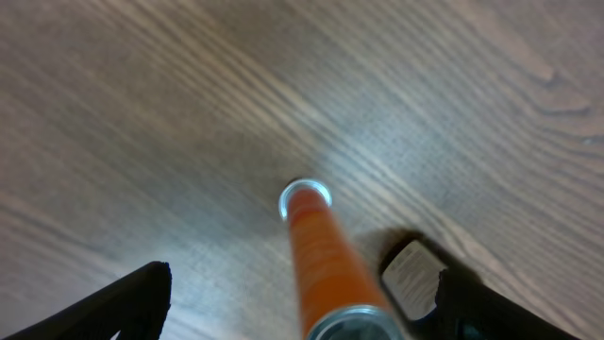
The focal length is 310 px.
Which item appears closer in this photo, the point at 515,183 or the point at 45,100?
the point at 45,100

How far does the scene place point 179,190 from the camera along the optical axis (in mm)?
201

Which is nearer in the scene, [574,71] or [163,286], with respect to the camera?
[163,286]

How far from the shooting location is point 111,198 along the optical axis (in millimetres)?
198

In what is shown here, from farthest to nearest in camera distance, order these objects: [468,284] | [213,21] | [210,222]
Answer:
[210,222] → [213,21] → [468,284]

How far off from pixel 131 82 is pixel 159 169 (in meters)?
0.056

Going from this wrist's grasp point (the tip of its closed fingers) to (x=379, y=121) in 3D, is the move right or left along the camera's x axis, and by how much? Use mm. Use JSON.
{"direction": "right", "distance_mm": 52}

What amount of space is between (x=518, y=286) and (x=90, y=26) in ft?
1.138

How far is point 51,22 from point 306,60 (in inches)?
5.95

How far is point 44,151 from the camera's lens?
0.190 m

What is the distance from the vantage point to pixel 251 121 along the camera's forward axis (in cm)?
19.7

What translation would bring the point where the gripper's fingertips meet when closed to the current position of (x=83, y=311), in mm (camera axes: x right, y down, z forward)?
(-44, -5, -33)

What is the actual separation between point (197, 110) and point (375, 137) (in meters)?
0.116

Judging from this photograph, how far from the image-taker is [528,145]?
8.49 inches

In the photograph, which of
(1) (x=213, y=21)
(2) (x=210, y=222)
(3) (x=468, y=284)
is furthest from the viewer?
(2) (x=210, y=222)

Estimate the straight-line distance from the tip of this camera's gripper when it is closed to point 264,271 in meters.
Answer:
0.129

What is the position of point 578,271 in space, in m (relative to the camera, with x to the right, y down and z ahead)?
(0.215, 0.079, 0.238)

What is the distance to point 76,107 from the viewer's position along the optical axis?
187mm

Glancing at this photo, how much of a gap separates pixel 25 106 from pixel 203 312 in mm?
174

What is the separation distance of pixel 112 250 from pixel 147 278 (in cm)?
15.1

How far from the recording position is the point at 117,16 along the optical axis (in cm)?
18.0

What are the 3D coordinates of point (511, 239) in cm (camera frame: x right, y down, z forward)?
(15.7, 5.1, 22.8)

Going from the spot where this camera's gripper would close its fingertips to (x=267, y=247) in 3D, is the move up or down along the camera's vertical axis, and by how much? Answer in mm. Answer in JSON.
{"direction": "down", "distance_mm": 20}

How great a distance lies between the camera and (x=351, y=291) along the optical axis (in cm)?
8.2

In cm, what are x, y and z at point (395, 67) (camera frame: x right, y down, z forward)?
(6.0, -6.7, 19.8)

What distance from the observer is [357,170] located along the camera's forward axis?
0.684 ft

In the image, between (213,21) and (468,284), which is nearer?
(468,284)
